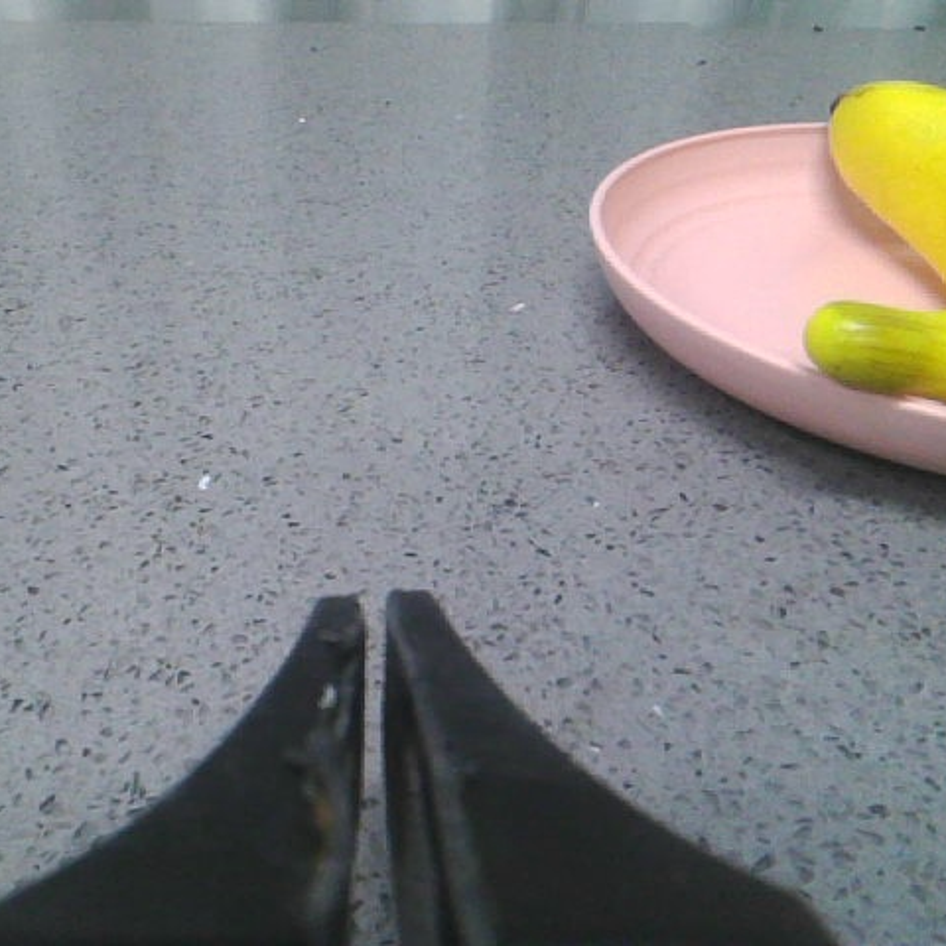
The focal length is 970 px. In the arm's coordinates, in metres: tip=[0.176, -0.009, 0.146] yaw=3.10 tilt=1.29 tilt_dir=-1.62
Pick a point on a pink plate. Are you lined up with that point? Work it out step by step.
Pink plate: at (726, 259)
Spot straight below the gripper: (351, 883)
Error right in the image ≈ 0.114 m
Error up in the image ≈ 0.204 m
Image right, in the arm's axes = (cos(yaw), sin(yaw)) = (cos(3.10), sin(3.10)) = (-0.999, 0.042)
Image up, in the arm's axes = (-sin(yaw), cos(yaw)) = (-0.042, -0.999)
Move = error right * image right + error up * image up = 0.114 * (-0.999, 0.042) + 0.204 * (-0.042, -0.999) = (-0.122, -0.199) m
Target = tip + move = (0.176, -0.009) + (-0.122, -0.199) = (0.054, -0.208) m
Length of the move = sqrt((-0.122)^2 + (-0.199)^2) = 0.233 m
Lined up (within 0.02 m)? 0.233 >= 0.02, so no
